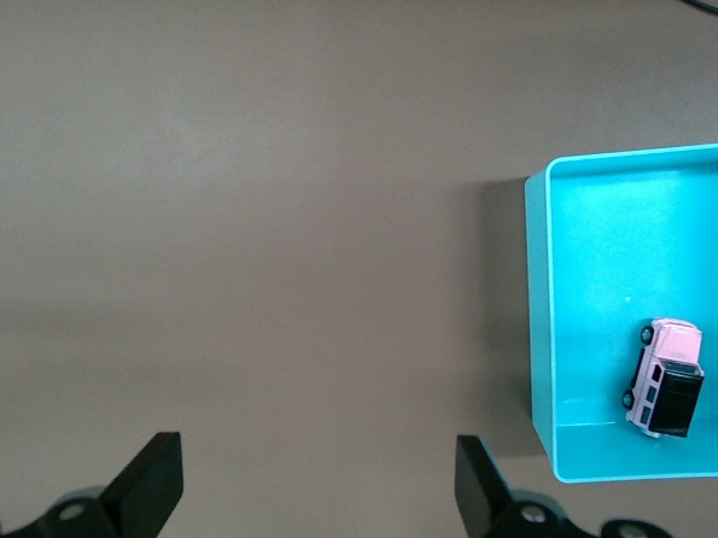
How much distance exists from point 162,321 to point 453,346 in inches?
13.91

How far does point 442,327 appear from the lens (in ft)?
1.803

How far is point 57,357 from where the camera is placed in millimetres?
579

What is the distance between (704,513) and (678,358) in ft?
0.701

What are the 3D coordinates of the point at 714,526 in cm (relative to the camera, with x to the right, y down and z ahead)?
(43.0, 31.1, 56.1)

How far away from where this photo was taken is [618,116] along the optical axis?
20.17 inches

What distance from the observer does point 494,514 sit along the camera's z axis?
111 millimetres

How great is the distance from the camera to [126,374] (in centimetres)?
57.7

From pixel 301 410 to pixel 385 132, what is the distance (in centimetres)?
34.6

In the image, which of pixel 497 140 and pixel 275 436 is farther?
pixel 275 436

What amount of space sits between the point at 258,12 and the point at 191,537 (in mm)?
651

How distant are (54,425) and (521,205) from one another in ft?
2.103

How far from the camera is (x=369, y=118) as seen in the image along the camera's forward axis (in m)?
0.526

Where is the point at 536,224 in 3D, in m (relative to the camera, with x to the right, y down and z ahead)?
(0.182, -0.045, 0.480)

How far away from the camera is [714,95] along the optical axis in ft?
1.655

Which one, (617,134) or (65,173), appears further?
(65,173)

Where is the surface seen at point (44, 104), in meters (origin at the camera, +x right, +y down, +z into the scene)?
(-0.370, -0.194, 0.543)

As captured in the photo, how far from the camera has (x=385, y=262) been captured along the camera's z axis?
1.785ft

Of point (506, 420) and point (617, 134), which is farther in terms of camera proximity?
point (506, 420)

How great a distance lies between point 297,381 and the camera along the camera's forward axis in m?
0.567

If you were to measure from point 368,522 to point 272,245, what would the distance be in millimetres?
369
